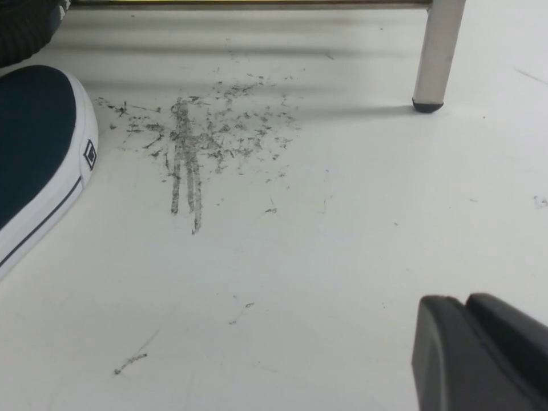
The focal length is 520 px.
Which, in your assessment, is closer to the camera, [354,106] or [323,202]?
[323,202]

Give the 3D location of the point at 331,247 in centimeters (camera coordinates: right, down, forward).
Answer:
(3.2, 2.4, 29.4)

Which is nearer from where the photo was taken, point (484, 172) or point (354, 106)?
point (484, 172)

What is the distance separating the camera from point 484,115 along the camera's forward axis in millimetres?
391

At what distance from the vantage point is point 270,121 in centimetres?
38.6

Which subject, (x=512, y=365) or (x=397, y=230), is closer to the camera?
(x=512, y=365)

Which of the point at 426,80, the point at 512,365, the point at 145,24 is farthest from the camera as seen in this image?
the point at 145,24

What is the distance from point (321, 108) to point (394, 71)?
85mm

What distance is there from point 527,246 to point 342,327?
0.390ft

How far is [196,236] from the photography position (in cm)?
30.0

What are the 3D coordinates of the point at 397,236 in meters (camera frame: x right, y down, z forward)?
(0.070, 0.017, 0.301)

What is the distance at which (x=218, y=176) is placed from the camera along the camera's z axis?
34.0 centimetres

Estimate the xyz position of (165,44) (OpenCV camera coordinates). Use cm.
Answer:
(-10.1, -14.9, 47.6)

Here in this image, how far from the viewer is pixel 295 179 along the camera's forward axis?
1.108 ft

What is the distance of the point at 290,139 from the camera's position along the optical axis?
36.9 cm

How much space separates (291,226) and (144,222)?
0.292ft

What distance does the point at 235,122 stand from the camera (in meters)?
0.385

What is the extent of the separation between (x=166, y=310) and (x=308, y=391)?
0.269 ft

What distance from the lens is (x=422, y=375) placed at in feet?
0.383

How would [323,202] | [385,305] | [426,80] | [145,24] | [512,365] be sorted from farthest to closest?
[145,24] → [426,80] → [323,202] → [385,305] → [512,365]

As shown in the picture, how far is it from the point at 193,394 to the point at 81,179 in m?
0.162

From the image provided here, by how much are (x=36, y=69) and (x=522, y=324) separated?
327mm

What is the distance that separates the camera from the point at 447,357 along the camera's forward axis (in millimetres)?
95
